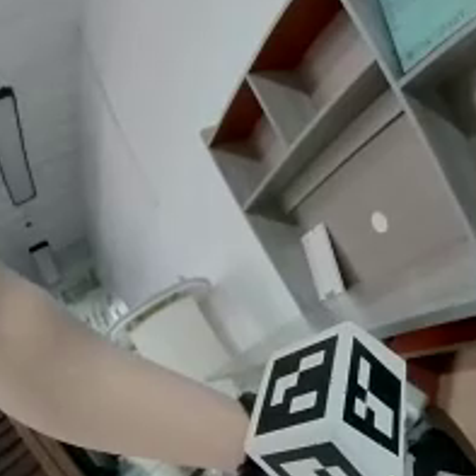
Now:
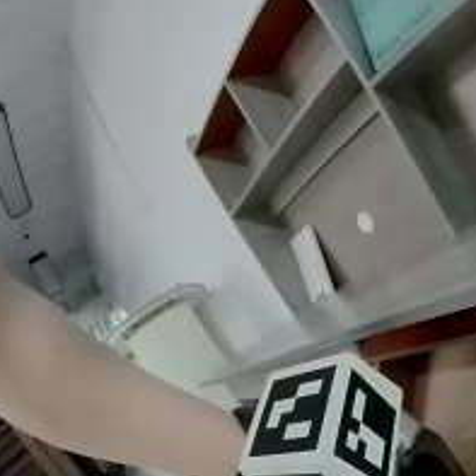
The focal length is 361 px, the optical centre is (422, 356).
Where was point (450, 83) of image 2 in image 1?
[474, 88]
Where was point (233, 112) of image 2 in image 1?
[252, 106]
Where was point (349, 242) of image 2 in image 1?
[362, 242]
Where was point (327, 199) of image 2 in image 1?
[342, 197]
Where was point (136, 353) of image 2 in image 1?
[138, 346]
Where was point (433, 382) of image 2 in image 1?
[457, 382]
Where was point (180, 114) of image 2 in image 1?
[195, 106]
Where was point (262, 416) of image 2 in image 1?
moved
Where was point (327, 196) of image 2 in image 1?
[342, 195]
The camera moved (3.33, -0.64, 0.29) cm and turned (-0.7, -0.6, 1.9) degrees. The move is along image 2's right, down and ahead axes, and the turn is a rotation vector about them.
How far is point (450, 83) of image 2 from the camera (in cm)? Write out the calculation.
Match in image 1: (474, 88)
Lens distortion: too large to triangulate
Estimated depth: about 52.2 cm
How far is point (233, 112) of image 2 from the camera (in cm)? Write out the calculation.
Match in image 1: (252, 106)
Lens distortion: too large to triangulate
Estimated depth: about 75.4 cm
